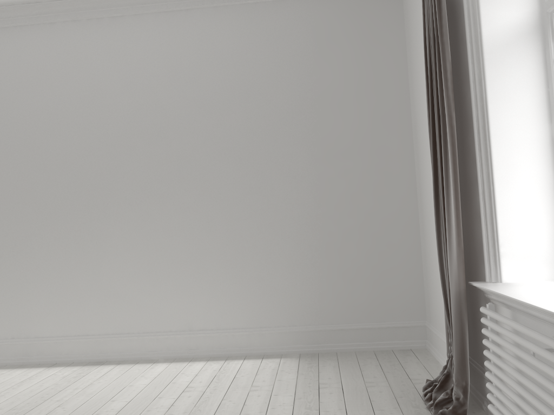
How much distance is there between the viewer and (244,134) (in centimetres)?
394

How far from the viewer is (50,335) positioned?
4.01 m

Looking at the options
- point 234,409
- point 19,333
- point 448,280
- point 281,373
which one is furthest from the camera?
point 19,333

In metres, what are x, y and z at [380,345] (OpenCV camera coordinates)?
(0.81, 1.08, 3.76)

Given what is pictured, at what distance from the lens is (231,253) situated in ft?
12.8

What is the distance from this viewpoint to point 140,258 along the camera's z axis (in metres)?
3.97

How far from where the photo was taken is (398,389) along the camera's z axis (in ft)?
9.34

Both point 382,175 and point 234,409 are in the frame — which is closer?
point 234,409

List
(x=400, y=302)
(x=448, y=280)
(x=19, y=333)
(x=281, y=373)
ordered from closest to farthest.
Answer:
(x=448, y=280) → (x=281, y=373) → (x=400, y=302) → (x=19, y=333)

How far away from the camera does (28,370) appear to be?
3.78 metres

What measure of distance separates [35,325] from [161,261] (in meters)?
1.20

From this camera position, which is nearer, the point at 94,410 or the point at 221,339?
the point at 94,410

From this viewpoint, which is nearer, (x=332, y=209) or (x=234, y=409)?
(x=234, y=409)

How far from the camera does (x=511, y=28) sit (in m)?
2.30

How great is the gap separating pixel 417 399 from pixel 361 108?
2.23 m

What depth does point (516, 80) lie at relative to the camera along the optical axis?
2282mm

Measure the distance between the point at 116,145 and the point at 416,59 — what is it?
8.19 ft

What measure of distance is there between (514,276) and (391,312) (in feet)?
5.37

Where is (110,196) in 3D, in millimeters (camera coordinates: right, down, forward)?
(-1392, -93, 4014)

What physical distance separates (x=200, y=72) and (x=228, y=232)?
135 cm

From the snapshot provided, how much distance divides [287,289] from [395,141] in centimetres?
147

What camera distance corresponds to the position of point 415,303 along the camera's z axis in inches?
149

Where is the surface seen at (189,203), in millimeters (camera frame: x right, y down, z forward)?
(-720, -29, 3955)
